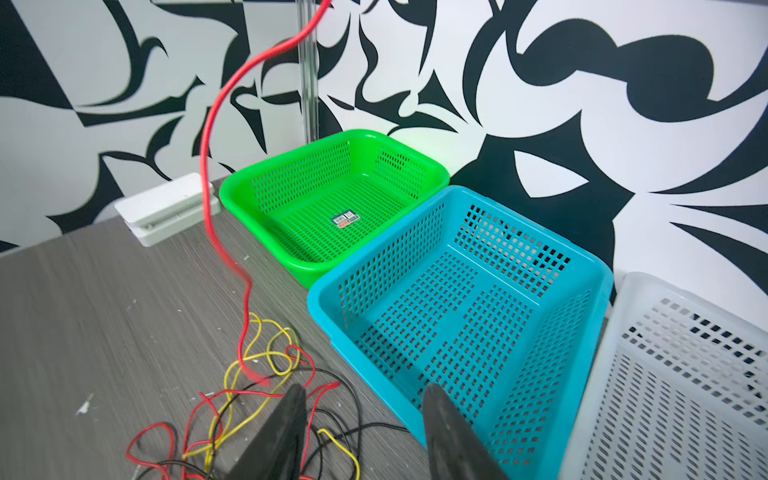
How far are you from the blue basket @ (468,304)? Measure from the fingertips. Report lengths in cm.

37.1 centimetres.

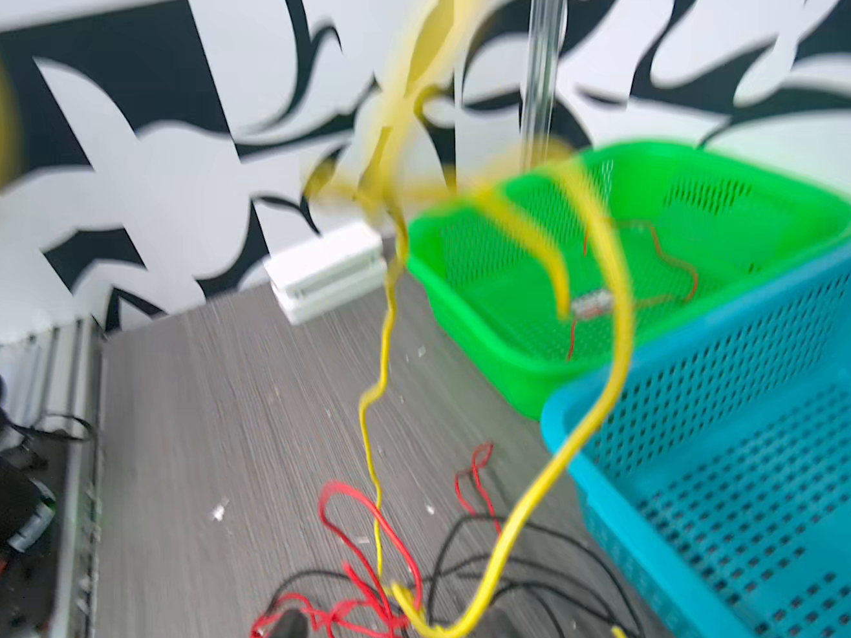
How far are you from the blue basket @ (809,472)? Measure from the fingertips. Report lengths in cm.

37.3 centimetres.

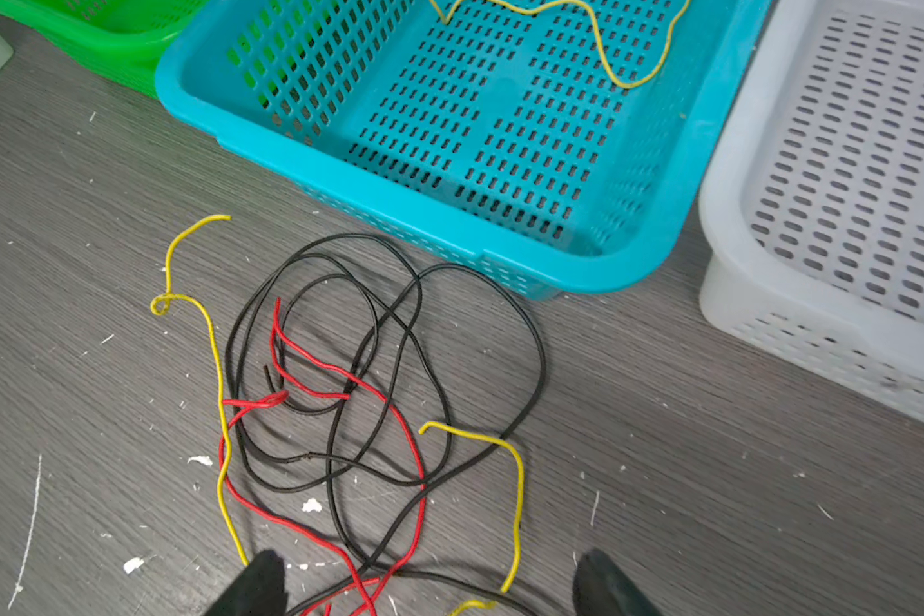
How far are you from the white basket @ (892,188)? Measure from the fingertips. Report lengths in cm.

33.8 centimetres.

